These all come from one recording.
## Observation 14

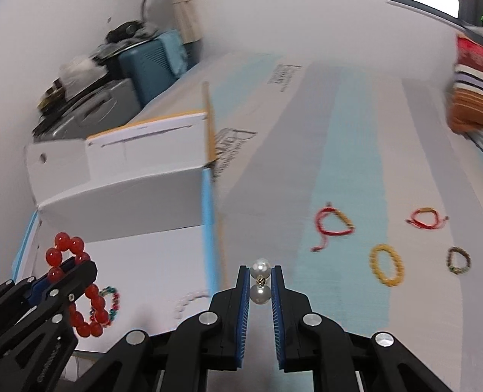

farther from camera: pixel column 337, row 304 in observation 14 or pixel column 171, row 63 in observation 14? pixel column 171, row 63 in observation 14
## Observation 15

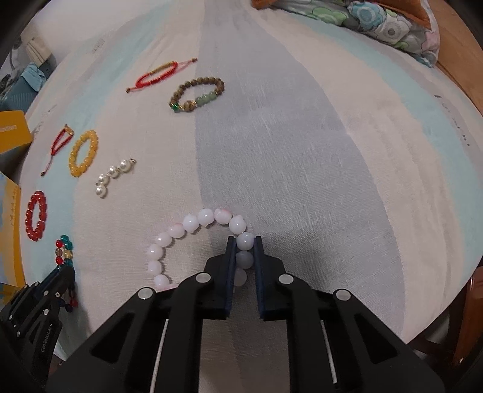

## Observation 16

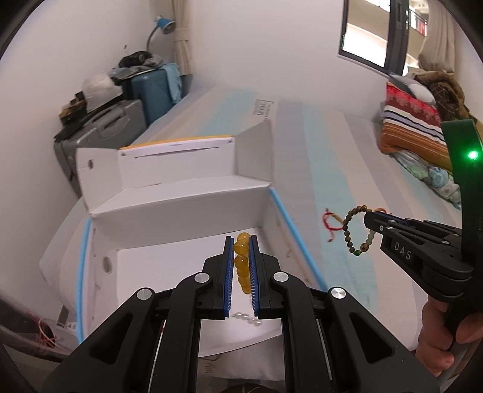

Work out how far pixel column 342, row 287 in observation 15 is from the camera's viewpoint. 10.9 cm
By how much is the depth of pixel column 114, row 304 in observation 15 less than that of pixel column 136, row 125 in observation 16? 64.4 cm
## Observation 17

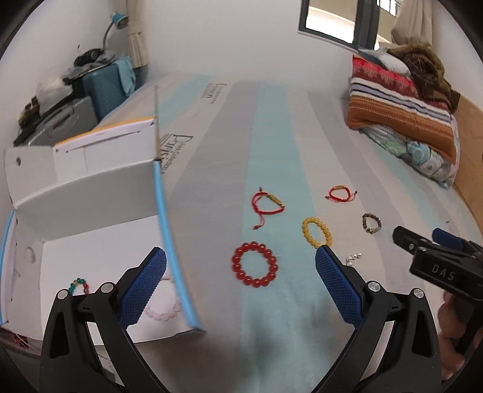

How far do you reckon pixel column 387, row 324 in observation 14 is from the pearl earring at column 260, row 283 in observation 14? 25.4 cm
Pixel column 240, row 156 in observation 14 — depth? 53.0 cm
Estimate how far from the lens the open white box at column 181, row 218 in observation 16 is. 32.2 cm
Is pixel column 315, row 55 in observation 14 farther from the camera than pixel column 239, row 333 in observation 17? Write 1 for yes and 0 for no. 1
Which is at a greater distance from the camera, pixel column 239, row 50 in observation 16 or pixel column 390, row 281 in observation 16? pixel column 239, row 50 in observation 16
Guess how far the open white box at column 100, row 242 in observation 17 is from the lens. 26.5 cm
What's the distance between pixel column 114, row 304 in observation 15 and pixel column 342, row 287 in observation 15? 17.9 cm
